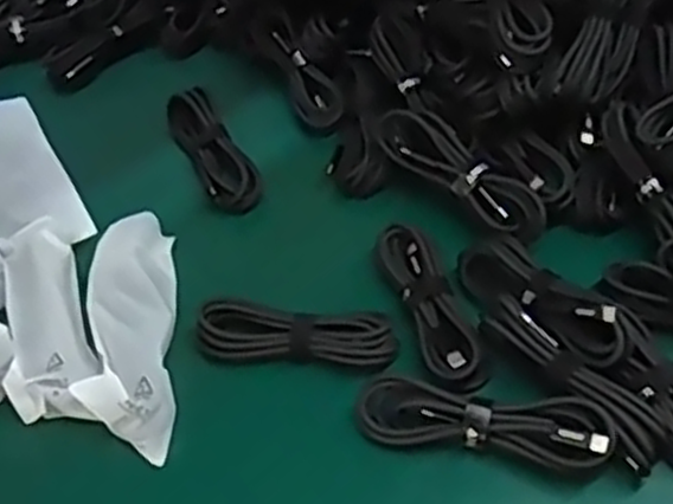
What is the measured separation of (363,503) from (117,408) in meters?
0.14

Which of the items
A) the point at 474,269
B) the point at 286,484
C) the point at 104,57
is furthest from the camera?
the point at 104,57

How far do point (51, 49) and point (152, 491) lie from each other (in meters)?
0.39

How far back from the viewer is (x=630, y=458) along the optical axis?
1.396 ft

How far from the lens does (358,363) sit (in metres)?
0.48

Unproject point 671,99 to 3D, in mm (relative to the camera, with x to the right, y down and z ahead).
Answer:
(187, -85, 500)

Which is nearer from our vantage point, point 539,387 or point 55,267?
point 539,387

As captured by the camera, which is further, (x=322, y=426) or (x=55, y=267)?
(x=55, y=267)

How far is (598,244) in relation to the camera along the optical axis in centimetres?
53.3

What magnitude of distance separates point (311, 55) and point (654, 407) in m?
0.33

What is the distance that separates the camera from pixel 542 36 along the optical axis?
1.684 feet

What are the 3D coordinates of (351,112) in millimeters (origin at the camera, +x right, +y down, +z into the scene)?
(10, -94, 603)

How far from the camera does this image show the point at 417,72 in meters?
0.58

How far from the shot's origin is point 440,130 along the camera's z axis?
0.54m

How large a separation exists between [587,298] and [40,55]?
0.46 m

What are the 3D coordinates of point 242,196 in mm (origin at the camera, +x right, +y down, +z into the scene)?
(-61, -36, 576)

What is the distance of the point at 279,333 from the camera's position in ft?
1.62

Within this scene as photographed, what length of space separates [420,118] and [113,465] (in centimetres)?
26.8

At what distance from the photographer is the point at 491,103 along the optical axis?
0.55 m

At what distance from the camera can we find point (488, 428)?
440 millimetres

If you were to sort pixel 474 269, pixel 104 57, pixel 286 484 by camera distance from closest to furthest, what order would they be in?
pixel 286 484
pixel 474 269
pixel 104 57

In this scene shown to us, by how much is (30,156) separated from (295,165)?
182 millimetres

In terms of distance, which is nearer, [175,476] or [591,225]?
[175,476]
